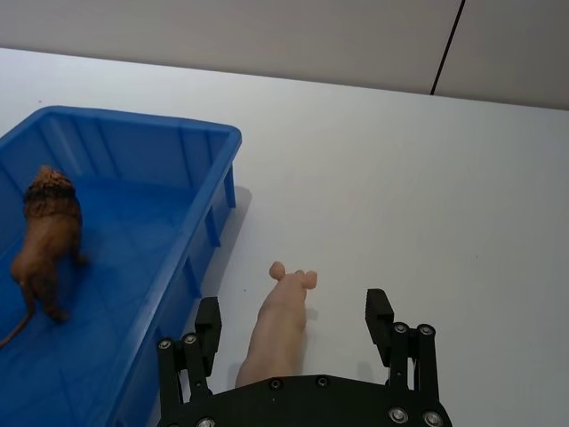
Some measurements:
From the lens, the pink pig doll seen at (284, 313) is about 200 millimeters away.
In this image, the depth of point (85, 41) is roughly 538 millimeters.
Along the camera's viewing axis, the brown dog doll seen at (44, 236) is 228 millimeters out.
